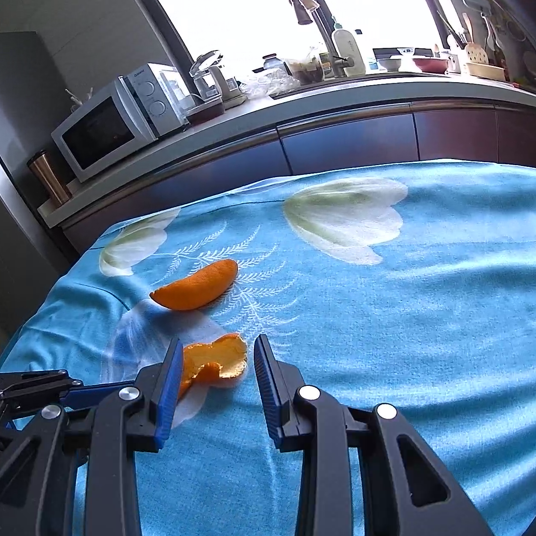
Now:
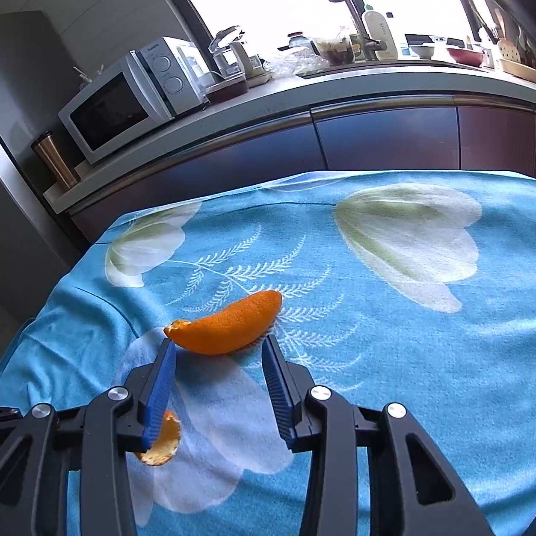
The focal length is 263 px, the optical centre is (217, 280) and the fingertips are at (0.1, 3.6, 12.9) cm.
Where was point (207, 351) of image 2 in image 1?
[181, 307]
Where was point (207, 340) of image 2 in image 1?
[181, 296]
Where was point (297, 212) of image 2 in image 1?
[255, 209]
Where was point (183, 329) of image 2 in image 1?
[162, 291]
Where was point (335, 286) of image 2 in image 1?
[279, 257]
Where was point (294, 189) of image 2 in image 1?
[253, 192]
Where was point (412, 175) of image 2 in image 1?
[349, 172]
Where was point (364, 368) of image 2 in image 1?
[299, 306]
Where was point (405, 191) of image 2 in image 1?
[341, 185]
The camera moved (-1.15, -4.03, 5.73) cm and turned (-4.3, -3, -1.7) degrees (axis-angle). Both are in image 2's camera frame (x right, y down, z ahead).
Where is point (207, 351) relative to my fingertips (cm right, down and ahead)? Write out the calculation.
Same point in image 1: (181, 307)
Lens distortion: small
Without the rotation = (181, 307) rotated by (4.3, 3, 1.7) degrees = (195, 286)
Disparity in y = 286 - 351 = -65 px
Pixels from centre = 286 - 280 = 6 px
Depth = (focal length * move down - pixels from centre * move ahead) / disparity = (263 * (-4.03) - 6 * 5.73) / (-65) = (-1059.89 - 34.38) / (-65) = -1094.27 / (-65) = 16.8 cm
Right of the camera = (x - centre x) * depth / focal length = (207 - 217) * 16.8 / 263 = -0.6 cm
Down from the camera = (y - centre y) * depth / focal length = (351 - 280) * 16.8 / 263 = 4.5 cm
Offset = (right, down, depth) - fingertips = (-0.6, 4.5, 16.8) - (0.1, 3.6, 12.9) = (-0.7, 0.9, 3.9) cm
If I closed now, would that point be between the fingertips? no
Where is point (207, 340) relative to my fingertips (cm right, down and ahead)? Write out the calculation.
Same point in image 1: (181, 296)
Lens distortion: small
Without the rotation = (181, 296) rotated by (4.3, 3, 1.7) degrees = (195, 275)
Disparity in y = 275 - 340 = -65 px
Pixels from centre = 275 - 280 = -5 px
Depth = (focal length * move down - pixels from centre * move ahead) / disparity = (263 * (-4.03) - (-5) * 5.73) / (-65) = (-1059.89 - (-28.65)) / (-65) = -1031.24 / (-65) = 15.9 cm
Right of the camera = (x - centre x) * depth / focal length = (207 - 217) * 15.9 / 263 = -0.6 cm
Down from the camera = (y - centre y) * depth / focal length = (340 - 280) * 15.9 / 263 = 3.6 cm
Offset = (right, down, depth) - fingertips = (-0.6, 3.6, 15.9) - (0.1, 3.6, 12.9) = (-0.7, 0.0, 3.0) cm
If I closed now, would that point be between the fingertips? no
